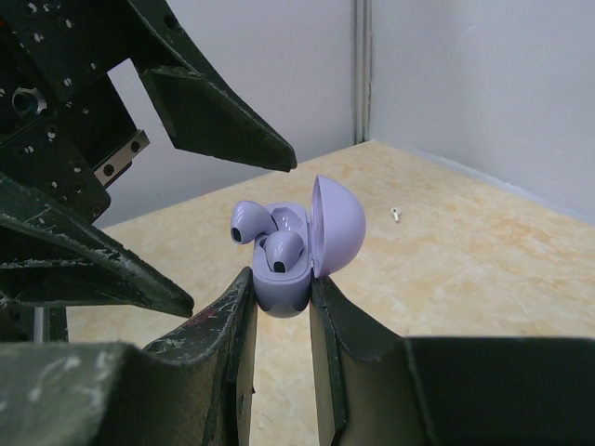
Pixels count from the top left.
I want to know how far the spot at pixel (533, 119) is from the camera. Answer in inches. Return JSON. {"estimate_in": 22.8}
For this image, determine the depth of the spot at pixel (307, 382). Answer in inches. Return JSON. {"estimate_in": 14.4}
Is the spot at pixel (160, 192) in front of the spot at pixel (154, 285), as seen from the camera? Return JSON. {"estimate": false}
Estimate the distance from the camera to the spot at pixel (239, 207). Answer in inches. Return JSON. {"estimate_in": 5.3}
